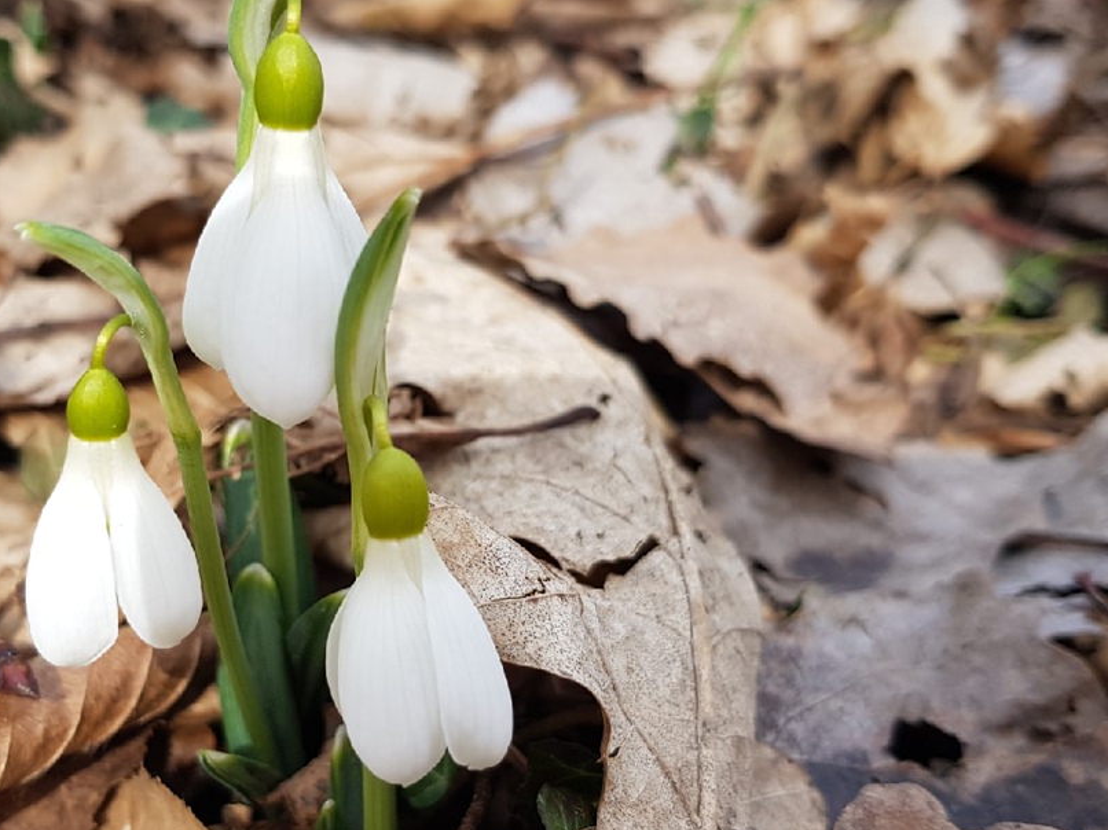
Weighing the pair of white petals at (x=277, y=276) against the dry brown leaf at (x=594, y=592) for camera distance, the nearer is the pair of white petals.
Measured in 3D, the distance from the pair of white petals at (x=277, y=276) to the point at (x=1107, y=790) is 0.096 meters.
Between the point at (x=502, y=425) and the green plant stalk at (x=186, y=448), the one more in the foreground is the green plant stalk at (x=186, y=448).
